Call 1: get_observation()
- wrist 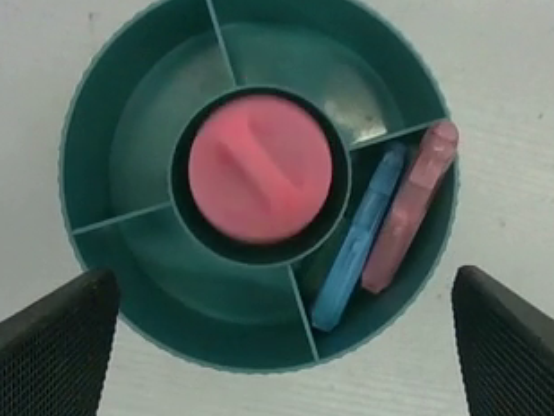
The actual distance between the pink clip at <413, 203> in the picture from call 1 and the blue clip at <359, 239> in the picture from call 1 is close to 2.9 centimetres.
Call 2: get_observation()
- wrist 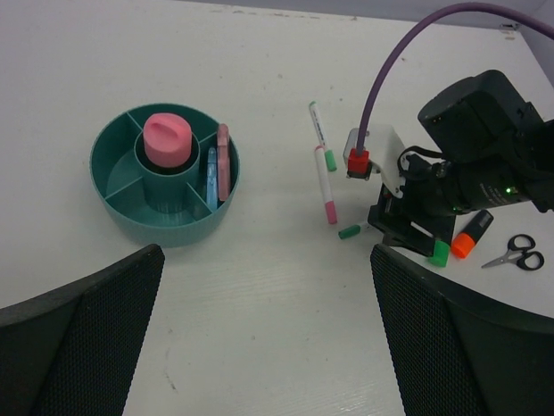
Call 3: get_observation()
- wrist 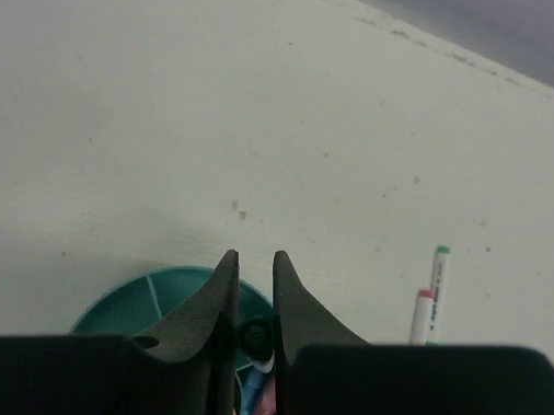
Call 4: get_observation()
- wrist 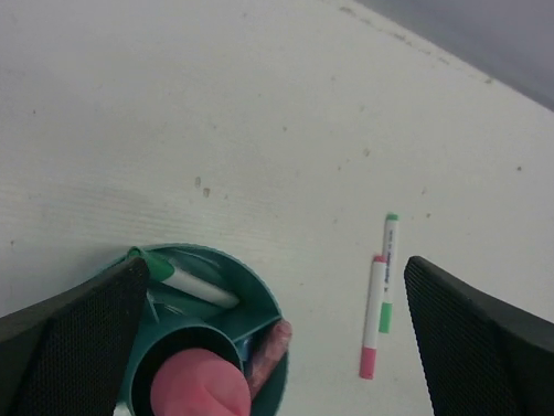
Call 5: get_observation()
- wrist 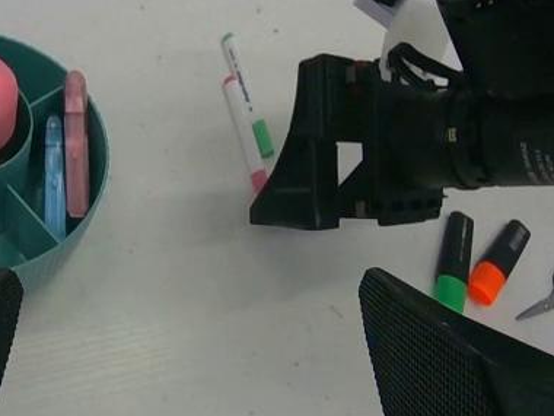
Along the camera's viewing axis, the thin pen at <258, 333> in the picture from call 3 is 10.0 centimetres out.
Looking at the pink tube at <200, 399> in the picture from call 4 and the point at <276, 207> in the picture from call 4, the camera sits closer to the pink tube at <200, 399> in the picture from call 4.
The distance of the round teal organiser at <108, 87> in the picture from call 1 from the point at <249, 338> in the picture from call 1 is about 11.6 centimetres.
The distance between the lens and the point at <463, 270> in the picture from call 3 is 42.7 centimetres.
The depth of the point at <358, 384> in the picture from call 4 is 42.0 centimetres.
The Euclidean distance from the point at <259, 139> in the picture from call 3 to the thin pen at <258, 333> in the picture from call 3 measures 29.5 centimetres.
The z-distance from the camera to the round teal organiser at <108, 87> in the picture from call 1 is 28.3 centimetres.
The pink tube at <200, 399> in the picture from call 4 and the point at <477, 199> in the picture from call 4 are 44.8 centimetres apart.
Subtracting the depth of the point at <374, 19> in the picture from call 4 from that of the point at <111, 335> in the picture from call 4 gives -34.8 centimetres.
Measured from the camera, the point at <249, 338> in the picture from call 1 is 28.9 centimetres away.
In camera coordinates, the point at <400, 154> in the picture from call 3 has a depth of 42.1 centimetres.
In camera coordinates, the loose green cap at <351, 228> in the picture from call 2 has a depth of 47.7 centimetres.
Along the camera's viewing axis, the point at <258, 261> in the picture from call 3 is 36.8 centimetres out.
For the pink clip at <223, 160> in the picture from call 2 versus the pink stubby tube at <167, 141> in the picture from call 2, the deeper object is the pink clip.
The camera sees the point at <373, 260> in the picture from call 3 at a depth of 40.0 centimetres.
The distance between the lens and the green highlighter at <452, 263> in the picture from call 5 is 50.1 centimetres.
